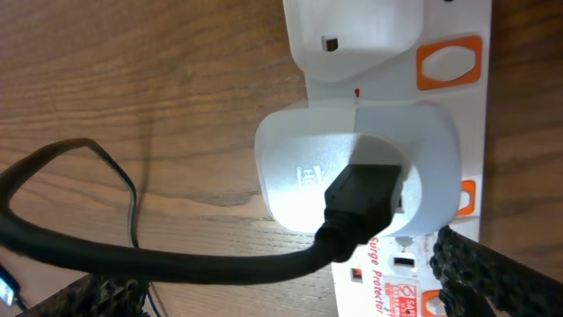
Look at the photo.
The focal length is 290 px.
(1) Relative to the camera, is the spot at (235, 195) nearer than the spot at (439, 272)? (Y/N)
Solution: N
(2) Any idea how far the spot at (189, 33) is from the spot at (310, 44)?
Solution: 86 mm
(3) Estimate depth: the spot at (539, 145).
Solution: 117 mm
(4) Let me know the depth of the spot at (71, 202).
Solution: 275 mm
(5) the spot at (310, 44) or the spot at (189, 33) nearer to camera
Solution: the spot at (310, 44)
